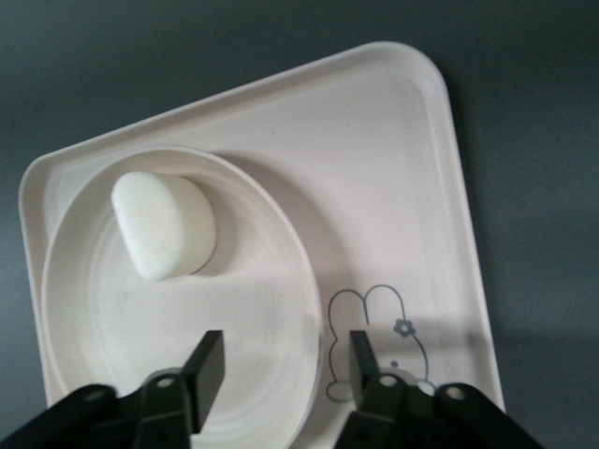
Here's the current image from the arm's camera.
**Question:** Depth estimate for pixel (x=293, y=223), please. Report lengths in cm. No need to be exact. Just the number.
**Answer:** 21

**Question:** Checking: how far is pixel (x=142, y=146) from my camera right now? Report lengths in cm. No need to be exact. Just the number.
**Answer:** 24

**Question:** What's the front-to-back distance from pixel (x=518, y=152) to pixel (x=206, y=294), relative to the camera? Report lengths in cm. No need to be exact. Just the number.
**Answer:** 6

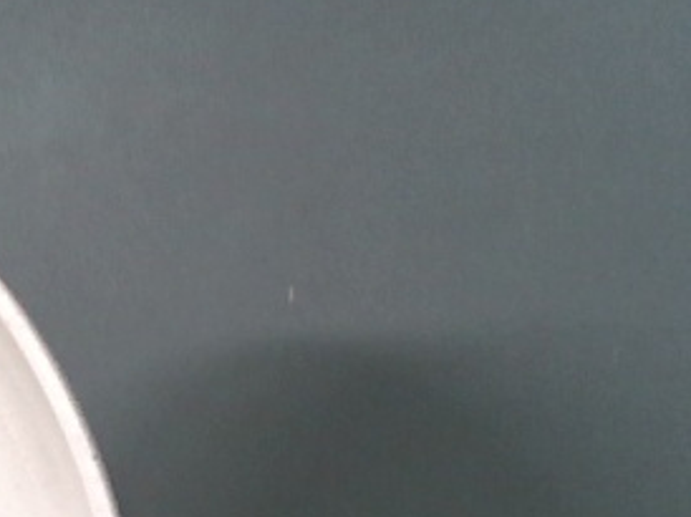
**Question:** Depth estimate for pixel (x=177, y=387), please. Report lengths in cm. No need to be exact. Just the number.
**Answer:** 35

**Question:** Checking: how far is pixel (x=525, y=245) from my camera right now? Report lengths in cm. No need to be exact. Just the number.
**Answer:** 34

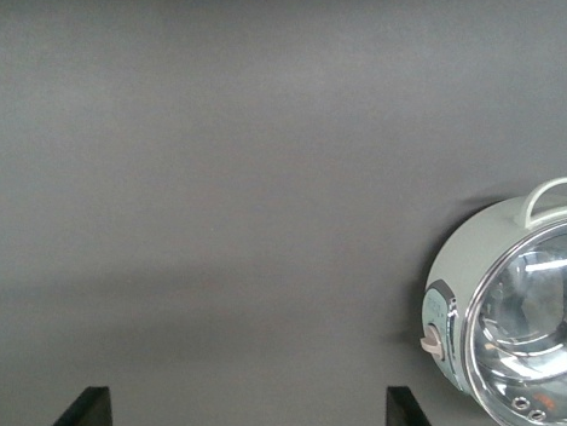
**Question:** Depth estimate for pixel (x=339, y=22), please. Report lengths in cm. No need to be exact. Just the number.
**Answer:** 53

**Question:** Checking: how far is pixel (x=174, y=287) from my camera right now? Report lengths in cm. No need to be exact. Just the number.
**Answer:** 58

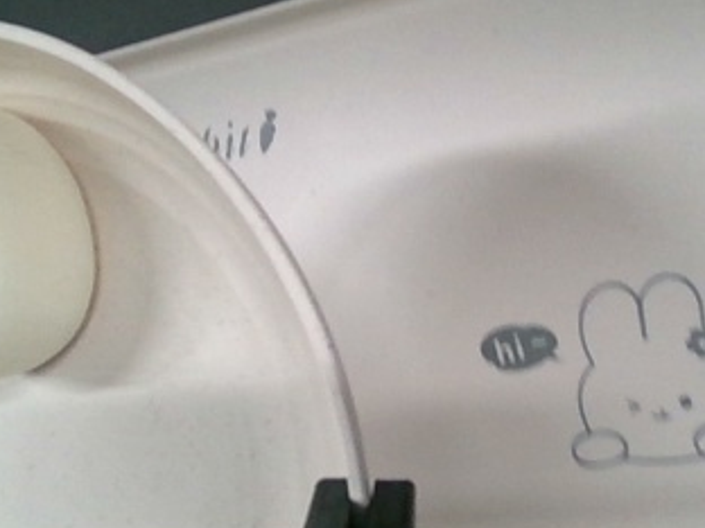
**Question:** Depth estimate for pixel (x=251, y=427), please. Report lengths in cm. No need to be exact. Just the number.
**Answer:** 18

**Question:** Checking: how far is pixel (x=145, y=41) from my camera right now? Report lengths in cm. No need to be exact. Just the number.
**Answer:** 37

